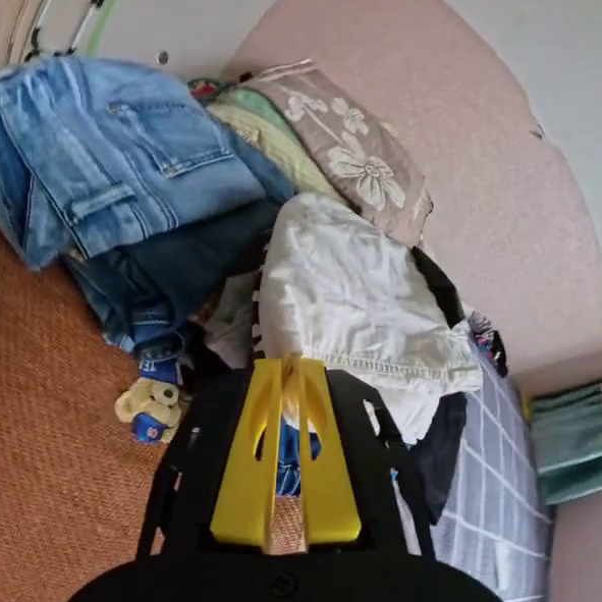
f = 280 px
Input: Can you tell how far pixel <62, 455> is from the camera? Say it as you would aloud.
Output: Seven inches
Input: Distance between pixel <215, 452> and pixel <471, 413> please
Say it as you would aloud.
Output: Thirty-two inches
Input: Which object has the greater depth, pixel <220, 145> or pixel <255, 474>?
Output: Pixel <220, 145>
